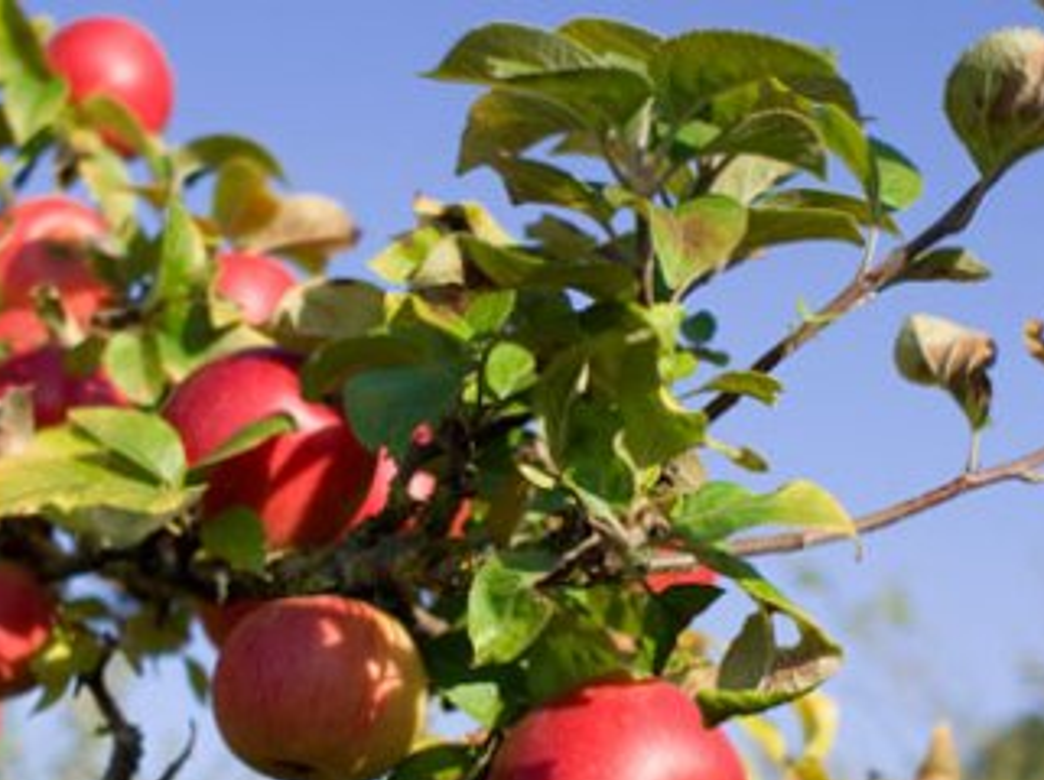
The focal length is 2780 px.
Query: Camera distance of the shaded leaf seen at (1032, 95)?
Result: 77.6 cm
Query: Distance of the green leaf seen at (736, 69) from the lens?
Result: 78.0 cm
